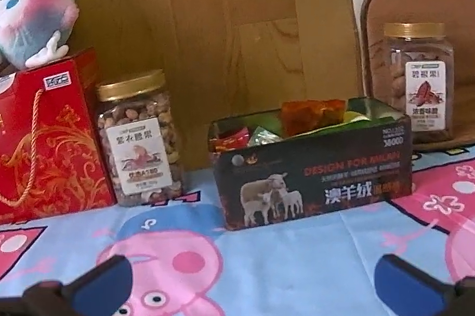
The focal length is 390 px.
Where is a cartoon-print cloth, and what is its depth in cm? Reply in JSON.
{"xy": [302, 253], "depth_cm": 32.4}
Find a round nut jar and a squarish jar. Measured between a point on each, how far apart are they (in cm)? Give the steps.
Round nut jar: pixel (141, 139), depth ≈ 42.3 cm
Squarish jar: pixel (419, 82), depth ≈ 46.0 cm
Difference in the image plane ≈ 34.6 cm
Depth difference = 46.0 − 42.3 = 3.7 cm
Straight-line distance = √(difference in the image plane² + depth difference²) = √(34.6² + 3.7²) = 34.8 cm
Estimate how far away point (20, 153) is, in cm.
41.3
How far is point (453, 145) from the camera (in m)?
0.464
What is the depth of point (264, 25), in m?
0.520
